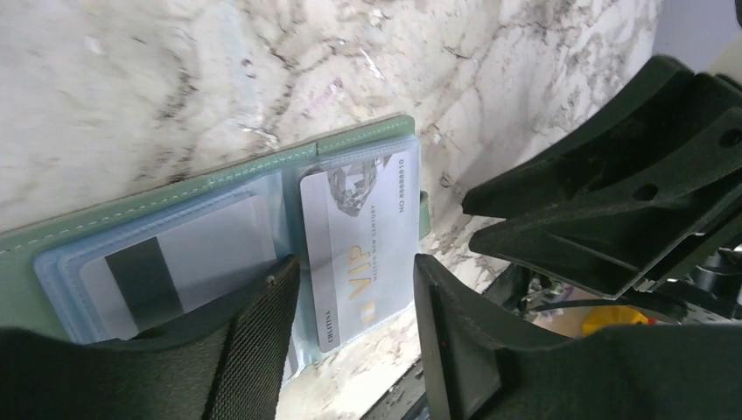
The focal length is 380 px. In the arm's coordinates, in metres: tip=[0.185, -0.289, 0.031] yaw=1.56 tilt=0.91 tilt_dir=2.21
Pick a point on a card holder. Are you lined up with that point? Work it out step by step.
Card holder: at (58, 248)
Where the gripper would land, going straight down: (334, 251)
Offset right in the picture ≈ -0.084 m
Offset up in the picture ≈ 0.028 m
Picture right, in the arm's axes = (cos(yaw), sin(yaw)) = (cos(1.56), sin(1.56)) = (0.011, 1.000)
Picture up, in the arm's axes = (-sin(yaw), cos(yaw)) = (-1.000, 0.011)
Move = offset right * picture right + offset up * picture up = -0.084 * (0.011, 1.000) + 0.028 * (-1.000, 0.011) = (-0.029, -0.084) m
Goal = tip + move = (0.185, -0.289) + (-0.029, -0.084) = (0.156, -0.373) m
Length of the move = sqrt((-0.029)^2 + (-0.084)^2) = 0.089 m
Lined up (within 0.02 m)? 0.089 >= 0.02, so no
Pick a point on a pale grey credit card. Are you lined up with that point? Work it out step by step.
Pale grey credit card: at (359, 196)
Where the gripper would land, going straight down: (334, 251)
Offset right in the picture ≈ 0.012 m
Offset up in the picture ≈ 0.021 m
Picture right, in the arm's axes = (cos(yaw), sin(yaw)) = (cos(1.56), sin(1.56)) = (0.011, 1.000)
Picture up, in the arm's axes = (-sin(yaw), cos(yaw)) = (-1.000, 0.011)
Move = offset right * picture right + offset up * picture up = 0.012 * (0.011, 1.000) + 0.021 * (-1.000, 0.011) = (-0.021, 0.012) m
Goal = tip + move = (0.185, -0.289) + (-0.021, 0.012) = (0.164, -0.277) m
Length of the move = sqrt((-0.021)^2 + 0.012^2) = 0.024 m
Lined up (within 0.02 m)? 0.024 >= 0.02, so no
